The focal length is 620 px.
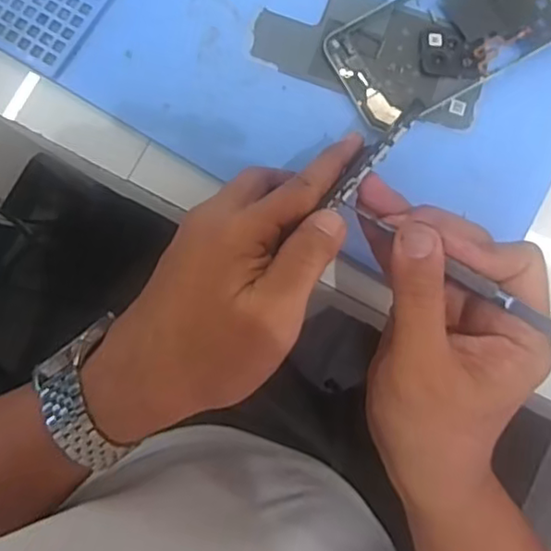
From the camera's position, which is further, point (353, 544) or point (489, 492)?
point (353, 544)

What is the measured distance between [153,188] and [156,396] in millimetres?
151

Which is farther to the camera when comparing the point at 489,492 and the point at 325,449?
the point at 325,449

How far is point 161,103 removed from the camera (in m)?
0.388

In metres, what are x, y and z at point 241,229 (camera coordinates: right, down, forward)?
(-0.017, -0.024, 0.296)

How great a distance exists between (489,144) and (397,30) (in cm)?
9.6

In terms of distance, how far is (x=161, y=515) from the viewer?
1.145ft

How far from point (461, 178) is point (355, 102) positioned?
0.083m

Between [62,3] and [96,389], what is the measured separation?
25.3 centimetres

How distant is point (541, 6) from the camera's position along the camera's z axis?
1.275 ft

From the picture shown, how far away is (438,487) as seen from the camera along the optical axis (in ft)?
1.062

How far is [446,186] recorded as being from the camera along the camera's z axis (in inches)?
15.60

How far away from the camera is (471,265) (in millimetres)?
300

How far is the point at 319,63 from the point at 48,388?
0.826ft

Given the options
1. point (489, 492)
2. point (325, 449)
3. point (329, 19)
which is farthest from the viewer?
point (325, 449)

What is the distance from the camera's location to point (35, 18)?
1.241ft

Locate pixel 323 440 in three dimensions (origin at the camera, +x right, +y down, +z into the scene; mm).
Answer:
(38, 134, 578)

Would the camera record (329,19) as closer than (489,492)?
No

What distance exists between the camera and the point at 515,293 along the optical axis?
30.5cm

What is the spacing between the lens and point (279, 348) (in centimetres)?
28.2

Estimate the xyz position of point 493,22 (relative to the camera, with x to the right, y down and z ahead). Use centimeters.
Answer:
(14.2, -16.8, 39.2)

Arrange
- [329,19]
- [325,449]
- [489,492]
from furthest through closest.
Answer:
[325,449] > [329,19] > [489,492]

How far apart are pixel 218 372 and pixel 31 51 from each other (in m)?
0.246
